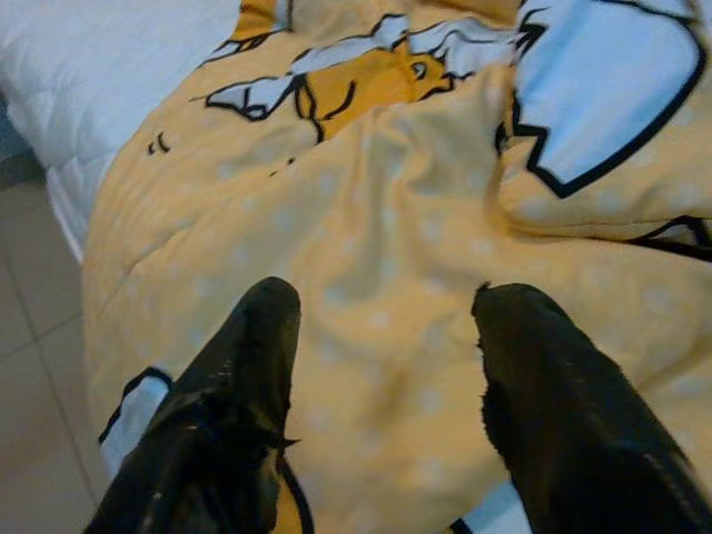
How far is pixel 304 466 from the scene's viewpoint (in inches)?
7.52

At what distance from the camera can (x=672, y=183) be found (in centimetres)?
18.4

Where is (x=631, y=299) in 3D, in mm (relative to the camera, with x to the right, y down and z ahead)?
(119, 16, 196)

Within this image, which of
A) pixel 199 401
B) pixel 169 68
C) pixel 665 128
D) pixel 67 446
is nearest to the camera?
pixel 199 401

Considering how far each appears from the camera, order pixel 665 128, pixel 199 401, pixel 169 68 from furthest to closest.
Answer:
pixel 169 68 > pixel 665 128 > pixel 199 401

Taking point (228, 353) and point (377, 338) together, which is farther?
point (377, 338)

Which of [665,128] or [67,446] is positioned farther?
[67,446]

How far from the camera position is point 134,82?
0.503 metres

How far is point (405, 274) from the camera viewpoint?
0.227 metres

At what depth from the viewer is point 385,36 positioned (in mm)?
410

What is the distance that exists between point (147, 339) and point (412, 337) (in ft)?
0.578

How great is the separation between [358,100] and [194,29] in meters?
0.320

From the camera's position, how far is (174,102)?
415 mm

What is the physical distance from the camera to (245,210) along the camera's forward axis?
0.266 metres

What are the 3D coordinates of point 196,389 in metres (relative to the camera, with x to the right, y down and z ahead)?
(-0.024, 0.018, 0.064)

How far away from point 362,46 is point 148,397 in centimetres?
33.2

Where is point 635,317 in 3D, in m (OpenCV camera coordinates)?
(0.121, 0.024, 0.195)

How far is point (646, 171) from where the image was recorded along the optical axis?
0.187 metres

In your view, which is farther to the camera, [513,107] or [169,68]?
[169,68]

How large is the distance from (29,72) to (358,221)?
0.585 meters

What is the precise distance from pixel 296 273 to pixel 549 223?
0.415 feet

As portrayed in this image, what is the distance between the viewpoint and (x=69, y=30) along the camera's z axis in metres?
0.584

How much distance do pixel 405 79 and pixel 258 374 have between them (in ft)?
1.086
